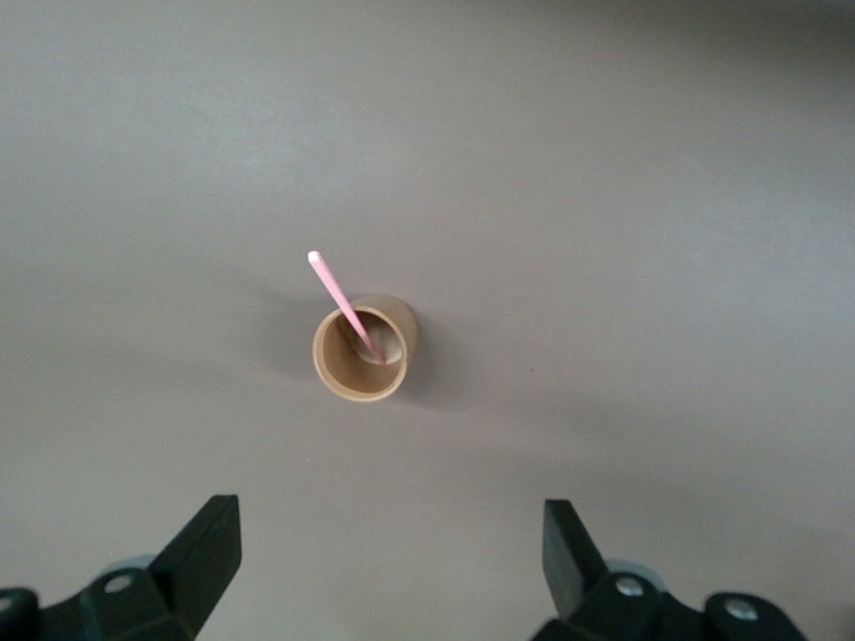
fingers -> the pink chopstick: lateral, vertical, depth? Roughly is fine. Left: 7 cm, up: 8 cm and forward: 20 cm
how far in front of the tool tip is the tan cup, along the approach
Roughly is fine. 34 cm
The tan cup left of the gripper? (Y/N) Y
